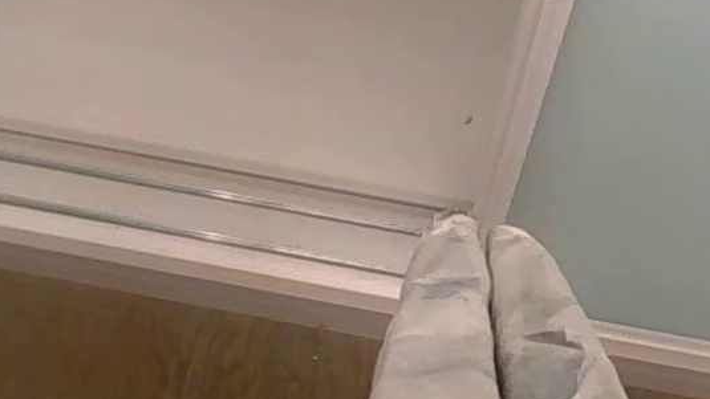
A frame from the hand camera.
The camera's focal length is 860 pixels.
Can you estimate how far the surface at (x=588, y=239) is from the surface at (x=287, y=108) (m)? Estimated: 0.312 m.
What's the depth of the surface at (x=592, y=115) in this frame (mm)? 451 mm from the camera.
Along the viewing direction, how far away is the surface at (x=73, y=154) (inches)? About 28.9 in from the camera.
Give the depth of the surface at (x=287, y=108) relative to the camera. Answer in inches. Around 29.7 in.
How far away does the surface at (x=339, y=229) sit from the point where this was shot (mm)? Somewhere near 705 mm.
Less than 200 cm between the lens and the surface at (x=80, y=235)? Yes
